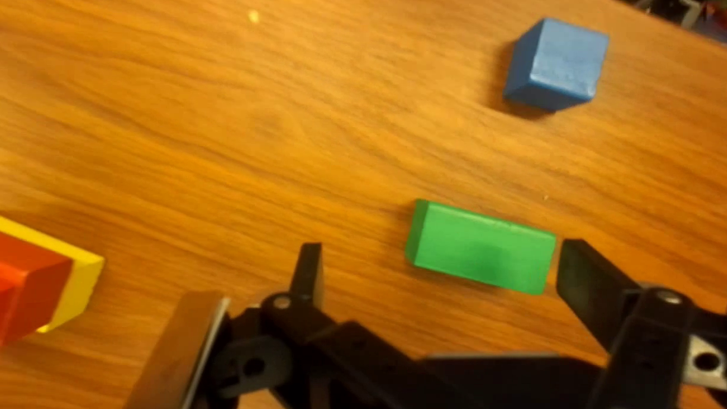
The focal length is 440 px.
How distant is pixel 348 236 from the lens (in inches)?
9.16

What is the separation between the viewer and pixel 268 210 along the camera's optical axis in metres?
0.230

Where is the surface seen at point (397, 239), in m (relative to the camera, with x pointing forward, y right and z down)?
(0.234, 0.019, 0.019)

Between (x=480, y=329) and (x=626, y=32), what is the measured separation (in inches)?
7.02

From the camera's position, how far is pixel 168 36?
223mm

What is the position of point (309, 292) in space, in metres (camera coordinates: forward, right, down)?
(0.122, -0.015, 0.025)

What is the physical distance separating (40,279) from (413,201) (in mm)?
166

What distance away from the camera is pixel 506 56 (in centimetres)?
23.1

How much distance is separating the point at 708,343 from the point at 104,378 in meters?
0.262

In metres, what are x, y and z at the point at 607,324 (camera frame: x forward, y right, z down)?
(0.129, 0.073, 0.036)

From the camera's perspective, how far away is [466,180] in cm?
23.4

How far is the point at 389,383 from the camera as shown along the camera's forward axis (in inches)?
3.11

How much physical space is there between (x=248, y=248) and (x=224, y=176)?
4.0 centimetres

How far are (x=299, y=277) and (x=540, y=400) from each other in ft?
0.232

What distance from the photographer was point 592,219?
0.780ft

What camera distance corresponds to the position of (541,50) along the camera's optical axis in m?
0.199

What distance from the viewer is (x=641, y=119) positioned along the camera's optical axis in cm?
23.6

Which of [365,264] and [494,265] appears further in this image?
[365,264]

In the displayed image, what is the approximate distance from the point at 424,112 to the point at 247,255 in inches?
4.74

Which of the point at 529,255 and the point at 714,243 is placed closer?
the point at 529,255
